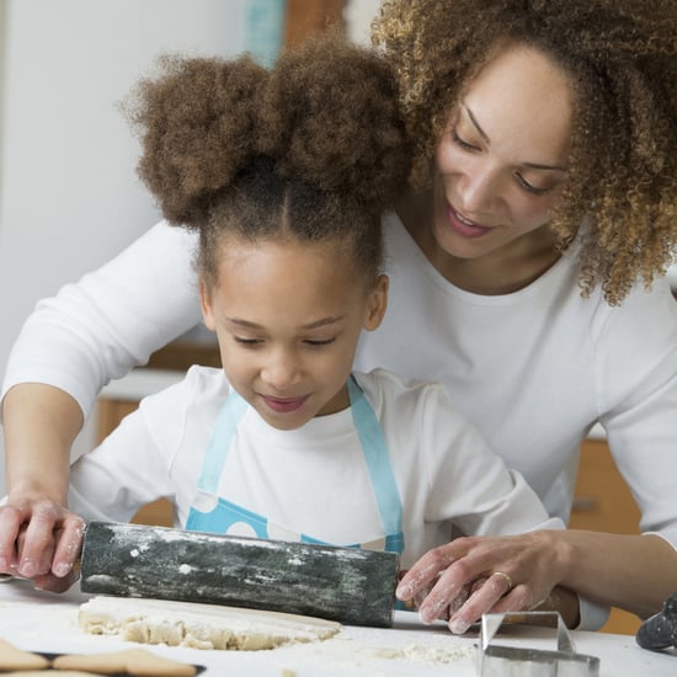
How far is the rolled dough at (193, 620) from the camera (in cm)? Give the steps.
Opposite edges: (78, 617), (332, 637)
Actual span ~ 16.9 cm
Span in the image = sqrt((332 - 78)**2 + (637 - 617)**2) = 255 px
Focal length ~ 2010 px
Depth = focal length * actual span / span in the image = 2010 * 16.9 / 255 = 133.2 cm
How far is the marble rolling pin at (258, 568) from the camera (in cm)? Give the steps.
Opposite edges: (81, 556), (395, 592)
Actual span ~ 21.8 cm
Span in the image = sqrt((395 - 81)**2 + (592 - 556)**2) = 316 px
Depth = focal length * actual span / span in the image = 2010 * 21.8 / 316 = 138.7 cm
